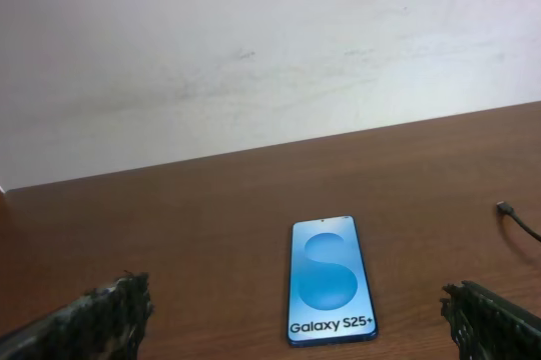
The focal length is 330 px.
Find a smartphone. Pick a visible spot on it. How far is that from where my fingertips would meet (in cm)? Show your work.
Where the fingertips would meet: pixel (300, 295), depth ≈ 9.5 cm
Smartphone: pixel (331, 310), depth ≈ 28.2 cm
Forward = object depth − fingertip depth = 28.2 − 9.5 = 18.7 cm
Right of the fingertips ≈ 2.4 cm
Down from the fingertips ≈ 7.9 cm
Distance = √(forward² + right² + down²) = √(18.7² + 2.4² + 7.9²) = 20.4 cm
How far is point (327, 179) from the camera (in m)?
0.490
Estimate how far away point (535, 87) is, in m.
0.612
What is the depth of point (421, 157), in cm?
50.5
